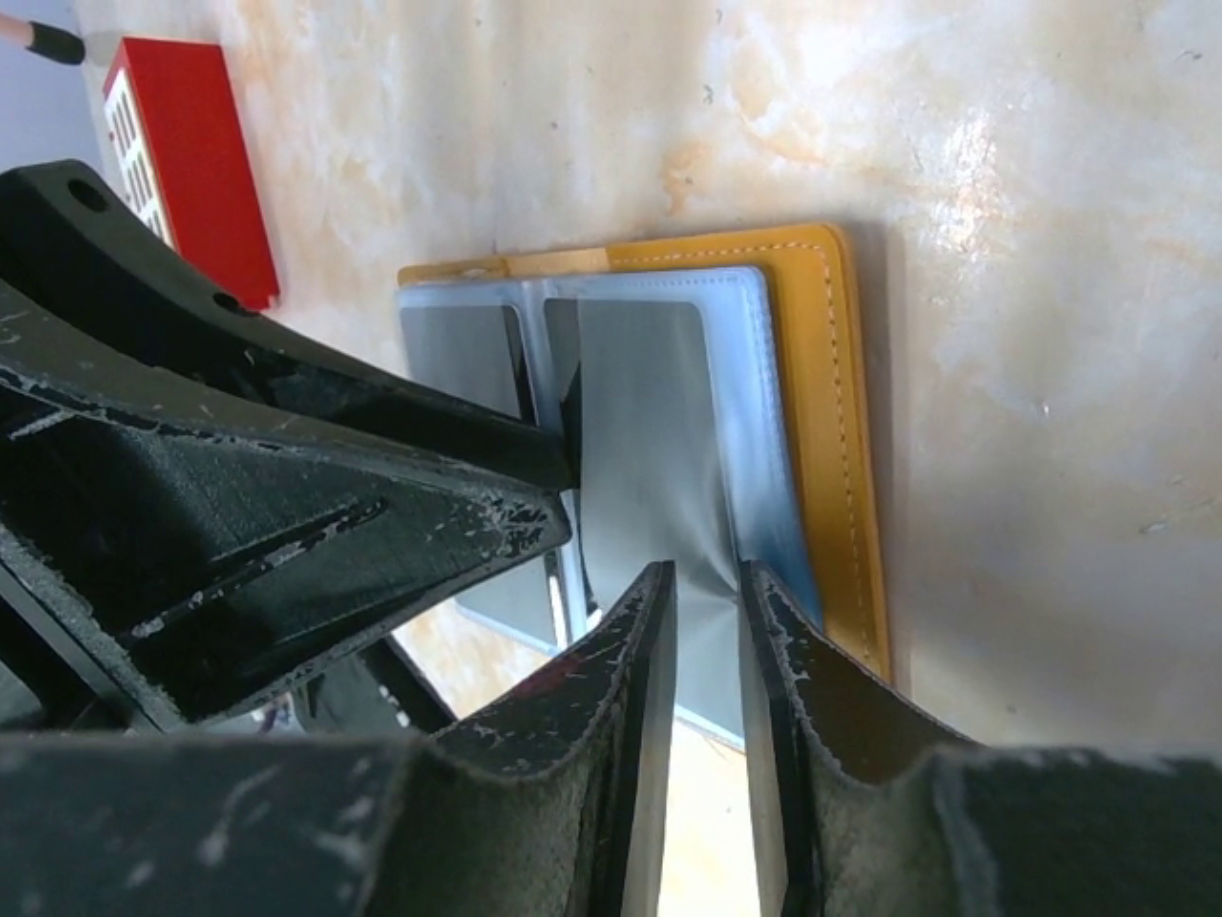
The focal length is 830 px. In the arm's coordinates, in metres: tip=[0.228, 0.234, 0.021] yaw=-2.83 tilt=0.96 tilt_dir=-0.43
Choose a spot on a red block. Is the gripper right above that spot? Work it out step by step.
Red block: at (172, 106)
Where the gripper would land: (727, 571)
Error right in the picture ≈ -0.284 m
Error up in the picture ≈ 0.102 m
Picture right, in the arm's axes = (cos(yaw), sin(yaw)) = (cos(-2.83), sin(-2.83)) = (-0.952, -0.307)
Picture up, in the arm's axes = (-sin(yaw), cos(yaw)) = (0.307, -0.952)
Move = error right × picture right + error up × picture up = -0.284 × (-0.952, -0.307) + 0.102 × (0.307, -0.952) = (0.302, -0.010) m
Goal = tip + move = (0.228, 0.234) + (0.302, -0.010) = (0.530, 0.224) m
Distance to move = √(0.302² + (-0.010)²) = 0.302 m
Lined up (within 0.02 m)? 0.302 ≥ 0.02, so no
